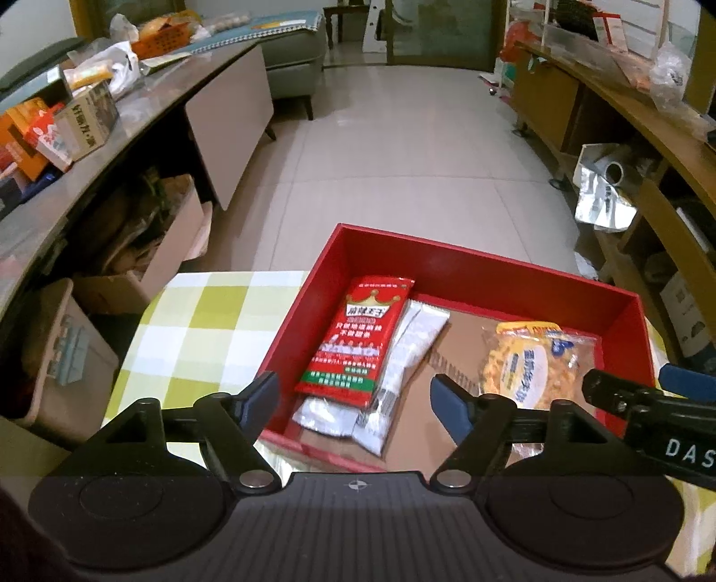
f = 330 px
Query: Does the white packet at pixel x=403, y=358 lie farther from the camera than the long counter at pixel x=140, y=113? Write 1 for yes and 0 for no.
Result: 0
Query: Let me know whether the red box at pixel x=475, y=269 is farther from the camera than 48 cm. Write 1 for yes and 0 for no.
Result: 0
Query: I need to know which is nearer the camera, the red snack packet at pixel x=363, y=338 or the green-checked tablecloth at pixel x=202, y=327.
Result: red snack packet
